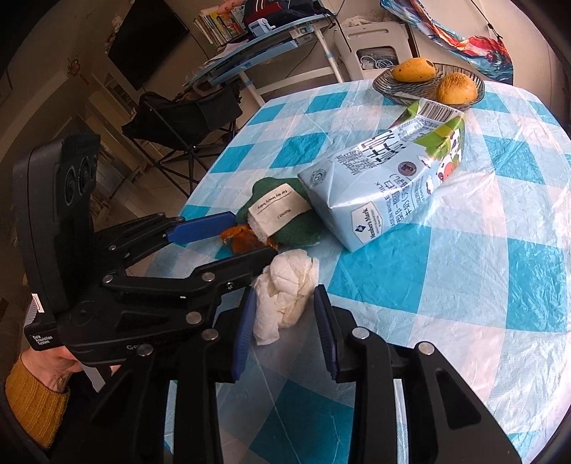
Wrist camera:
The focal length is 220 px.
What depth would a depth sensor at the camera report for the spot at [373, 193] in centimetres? 10.4 cm.
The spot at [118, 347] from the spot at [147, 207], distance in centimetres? 238.0 cm.
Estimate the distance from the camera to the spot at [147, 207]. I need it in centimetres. 196.0 cm.
